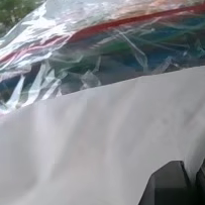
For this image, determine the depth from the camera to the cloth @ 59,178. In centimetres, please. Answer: Maybe 16.4 cm.
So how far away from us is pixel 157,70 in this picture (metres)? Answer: Looks like 0.393 m.
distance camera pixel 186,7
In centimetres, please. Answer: That's 42.2 cm.
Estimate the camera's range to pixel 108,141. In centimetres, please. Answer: 15.7 cm from the camera.
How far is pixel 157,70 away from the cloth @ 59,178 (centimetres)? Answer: About 24.8 cm.
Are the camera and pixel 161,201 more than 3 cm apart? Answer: Yep.
